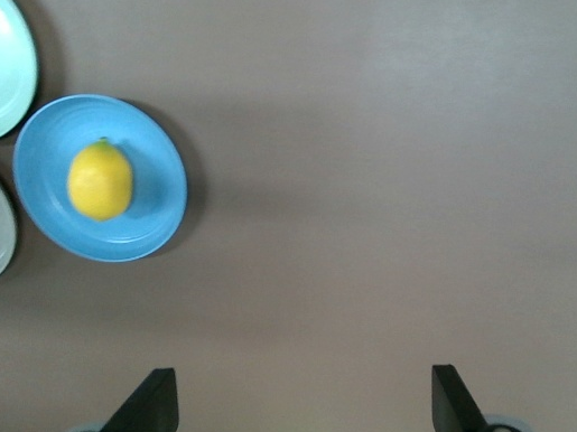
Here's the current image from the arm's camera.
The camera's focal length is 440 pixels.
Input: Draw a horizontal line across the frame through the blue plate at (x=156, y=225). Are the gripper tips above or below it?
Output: below
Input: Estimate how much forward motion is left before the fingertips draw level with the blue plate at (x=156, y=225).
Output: approx. 36.3 centimeters
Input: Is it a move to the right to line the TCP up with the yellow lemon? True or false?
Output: false
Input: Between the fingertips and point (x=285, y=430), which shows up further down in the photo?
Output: point (x=285, y=430)
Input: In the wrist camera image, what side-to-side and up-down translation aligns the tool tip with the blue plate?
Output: left by 20.1 centimeters; up by 0.5 centimeters
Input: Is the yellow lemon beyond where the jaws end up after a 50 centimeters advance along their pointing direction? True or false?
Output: false
